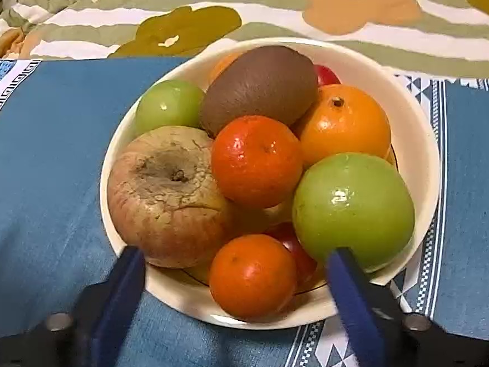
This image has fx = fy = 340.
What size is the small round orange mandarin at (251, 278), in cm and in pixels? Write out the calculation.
Real size ≈ 3.8 cm
Endpoints: (209, 288), (296, 268)
Apparent size = √((296 − 209)² + (288 − 268)²) = 89 px
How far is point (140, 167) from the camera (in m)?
0.151
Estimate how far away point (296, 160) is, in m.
0.137
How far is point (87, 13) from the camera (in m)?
0.861
